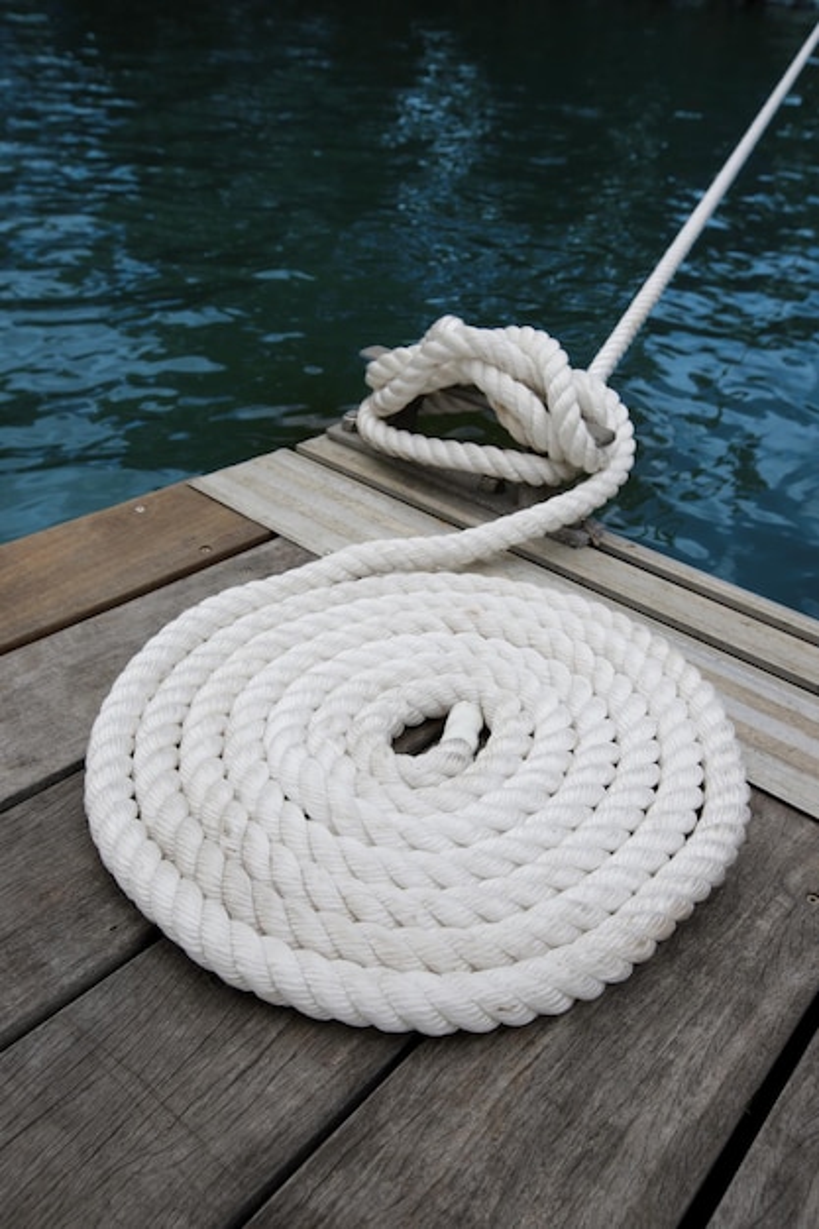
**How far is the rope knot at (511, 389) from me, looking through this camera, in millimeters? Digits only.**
1582

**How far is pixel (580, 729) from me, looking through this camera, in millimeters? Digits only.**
1291

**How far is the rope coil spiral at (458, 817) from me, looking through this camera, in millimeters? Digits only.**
1212

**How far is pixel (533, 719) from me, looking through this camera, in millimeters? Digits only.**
1303

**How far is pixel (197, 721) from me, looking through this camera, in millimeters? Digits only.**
1282

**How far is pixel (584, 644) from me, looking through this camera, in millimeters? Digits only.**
1369

